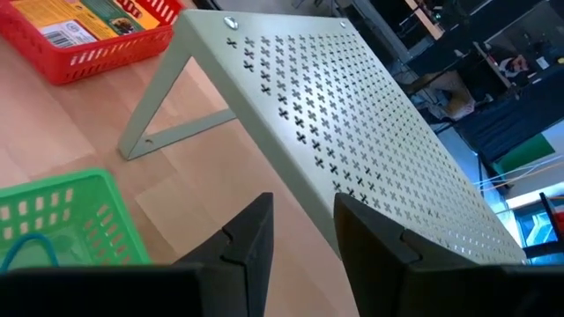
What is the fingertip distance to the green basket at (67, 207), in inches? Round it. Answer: 6
